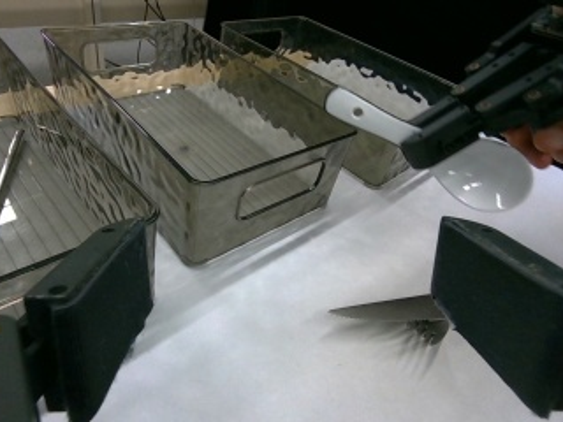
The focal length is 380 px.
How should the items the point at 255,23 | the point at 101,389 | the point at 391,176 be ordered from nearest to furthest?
1. the point at 101,389
2. the point at 391,176
3. the point at 255,23

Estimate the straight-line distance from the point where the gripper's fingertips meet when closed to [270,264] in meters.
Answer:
0.173

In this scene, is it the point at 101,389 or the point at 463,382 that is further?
the point at 463,382

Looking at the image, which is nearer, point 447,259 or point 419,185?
point 447,259

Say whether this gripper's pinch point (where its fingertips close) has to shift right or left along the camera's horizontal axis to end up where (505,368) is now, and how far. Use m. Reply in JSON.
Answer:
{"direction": "right", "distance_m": 0.039}

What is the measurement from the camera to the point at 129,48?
0.402 m

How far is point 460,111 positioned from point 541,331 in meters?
0.180

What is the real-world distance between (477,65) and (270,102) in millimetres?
182

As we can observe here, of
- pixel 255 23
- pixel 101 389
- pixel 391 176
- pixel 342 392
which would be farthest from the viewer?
pixel 255 23

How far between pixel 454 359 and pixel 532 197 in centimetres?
27.5

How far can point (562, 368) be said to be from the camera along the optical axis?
0.211 ft

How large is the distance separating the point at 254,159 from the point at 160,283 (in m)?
0.173

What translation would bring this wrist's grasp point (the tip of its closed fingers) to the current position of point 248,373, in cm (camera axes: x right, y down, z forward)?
(-2.3, 8.6, 10.4)

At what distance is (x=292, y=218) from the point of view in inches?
12.70

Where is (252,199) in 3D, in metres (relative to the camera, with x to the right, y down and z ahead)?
(-0.026, -0.010, 0.331)

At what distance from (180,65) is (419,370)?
1.313 feet

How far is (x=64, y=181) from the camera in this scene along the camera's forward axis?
297mm

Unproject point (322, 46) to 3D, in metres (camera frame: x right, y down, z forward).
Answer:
(0.057, -0.231, 0.538)

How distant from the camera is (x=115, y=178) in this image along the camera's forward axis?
21.8 centimetres

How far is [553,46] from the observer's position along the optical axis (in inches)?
8.47

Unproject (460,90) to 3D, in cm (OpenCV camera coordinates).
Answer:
(10.9, -7.4, 23.9)

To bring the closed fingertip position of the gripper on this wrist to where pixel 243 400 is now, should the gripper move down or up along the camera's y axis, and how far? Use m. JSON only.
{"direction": "down", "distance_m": 0.095}

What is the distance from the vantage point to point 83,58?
14.74 inches

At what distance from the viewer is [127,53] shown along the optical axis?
404 millimetres

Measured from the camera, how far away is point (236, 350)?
8.92 inches

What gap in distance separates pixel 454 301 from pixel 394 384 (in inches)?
6.66

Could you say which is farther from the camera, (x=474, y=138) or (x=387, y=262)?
(x=387, y=262)
